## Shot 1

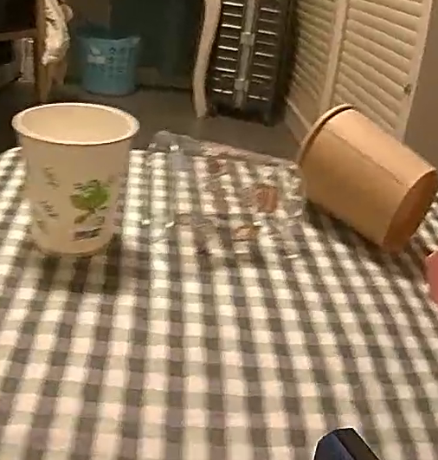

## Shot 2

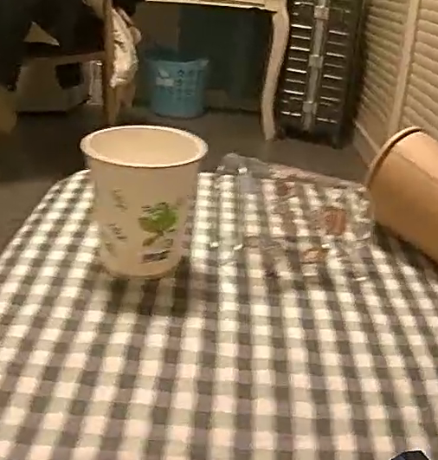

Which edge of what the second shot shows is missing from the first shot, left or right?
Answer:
Left.
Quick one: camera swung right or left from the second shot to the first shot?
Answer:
Right.
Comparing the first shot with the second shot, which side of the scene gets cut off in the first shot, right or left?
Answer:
Left.
